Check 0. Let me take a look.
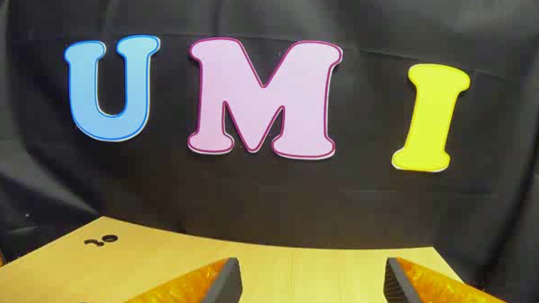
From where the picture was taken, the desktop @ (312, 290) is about 58 cm away.
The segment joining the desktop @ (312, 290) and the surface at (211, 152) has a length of 46 cm.
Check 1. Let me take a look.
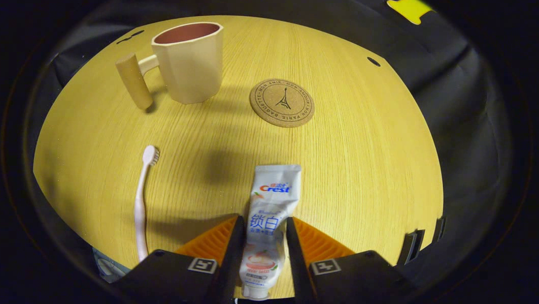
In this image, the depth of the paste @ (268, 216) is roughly 14 cm.
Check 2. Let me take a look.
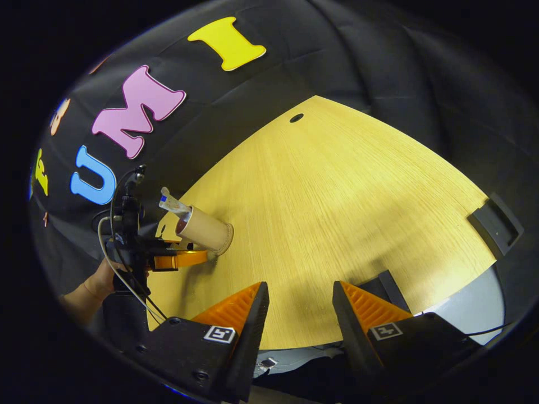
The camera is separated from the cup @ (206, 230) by 34 cm.
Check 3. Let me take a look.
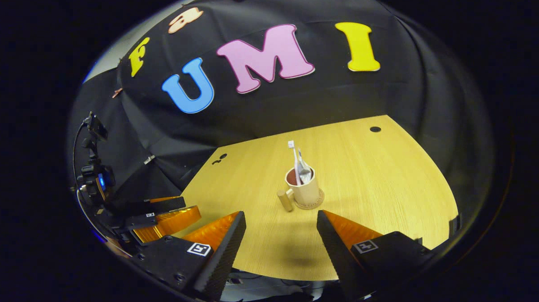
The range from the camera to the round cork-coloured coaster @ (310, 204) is 33 cm.
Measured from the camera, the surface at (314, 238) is 26 cm away.
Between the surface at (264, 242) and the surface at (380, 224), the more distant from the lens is the surface at (264, 242).
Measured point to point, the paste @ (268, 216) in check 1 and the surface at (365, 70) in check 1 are 46 cm apart.
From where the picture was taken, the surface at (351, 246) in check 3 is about 7 cm away.
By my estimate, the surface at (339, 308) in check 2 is 10 cm from the camera.
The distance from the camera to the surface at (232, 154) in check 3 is 82 cm.
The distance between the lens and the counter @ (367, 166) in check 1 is 21 cm.
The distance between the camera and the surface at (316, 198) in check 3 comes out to 33 cm.
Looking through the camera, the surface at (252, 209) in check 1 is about 14 cm away.
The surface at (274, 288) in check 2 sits 24 cm from the camera.
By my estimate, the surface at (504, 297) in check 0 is 56 cm from the camera.
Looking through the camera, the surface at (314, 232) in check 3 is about 28 cm away.
